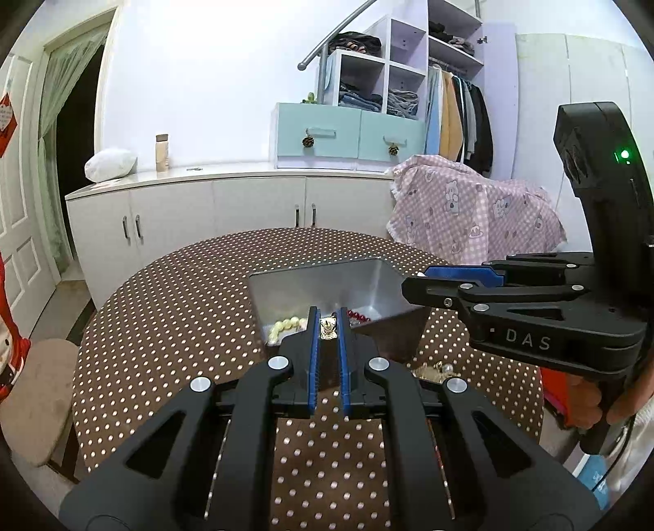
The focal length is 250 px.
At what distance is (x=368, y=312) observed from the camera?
284mm

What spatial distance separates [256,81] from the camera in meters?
1.10

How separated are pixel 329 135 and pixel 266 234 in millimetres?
719

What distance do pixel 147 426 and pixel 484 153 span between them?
1578mm

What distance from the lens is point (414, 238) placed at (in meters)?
1.10

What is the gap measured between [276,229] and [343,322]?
1.401 feet

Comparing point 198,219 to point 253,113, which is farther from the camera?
point 253,113

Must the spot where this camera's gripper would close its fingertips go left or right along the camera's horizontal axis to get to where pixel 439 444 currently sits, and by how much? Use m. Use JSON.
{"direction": "right", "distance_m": 0.033}

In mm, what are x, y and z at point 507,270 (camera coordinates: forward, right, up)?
(137, 118, -12)

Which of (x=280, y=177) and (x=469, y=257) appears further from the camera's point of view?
(x=280, y=177)

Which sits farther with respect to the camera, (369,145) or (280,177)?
(369,145)

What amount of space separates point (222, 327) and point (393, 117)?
116.1 cm

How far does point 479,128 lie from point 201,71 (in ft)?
5.12

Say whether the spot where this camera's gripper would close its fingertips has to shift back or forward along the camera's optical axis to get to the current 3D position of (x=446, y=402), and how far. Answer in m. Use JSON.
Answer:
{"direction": "back", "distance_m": 0.073}

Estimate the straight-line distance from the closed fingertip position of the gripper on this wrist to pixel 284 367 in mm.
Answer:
59

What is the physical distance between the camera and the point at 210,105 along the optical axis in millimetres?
1079

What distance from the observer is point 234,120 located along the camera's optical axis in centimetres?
115.7

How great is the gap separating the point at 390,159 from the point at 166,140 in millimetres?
1130

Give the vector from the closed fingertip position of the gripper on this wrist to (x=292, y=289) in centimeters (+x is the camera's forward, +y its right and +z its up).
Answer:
(11.1, -3.5, -0.1)

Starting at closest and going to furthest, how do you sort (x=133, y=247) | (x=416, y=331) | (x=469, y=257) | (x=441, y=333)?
(x=416, y=331) → (x=441, y=333) → (x=469, y=257) → (x=133, y=247)

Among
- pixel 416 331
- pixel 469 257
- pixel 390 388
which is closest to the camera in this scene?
pixel 390 388

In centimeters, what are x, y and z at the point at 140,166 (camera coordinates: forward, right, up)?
(108.2, -106.8, 49.2)

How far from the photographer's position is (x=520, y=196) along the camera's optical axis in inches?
30.14

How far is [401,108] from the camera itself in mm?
1097

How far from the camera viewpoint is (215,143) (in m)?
1.18

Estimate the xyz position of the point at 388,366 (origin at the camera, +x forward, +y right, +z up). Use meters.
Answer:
(0.074, 0.019, -0.037)

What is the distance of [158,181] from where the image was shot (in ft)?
2.58
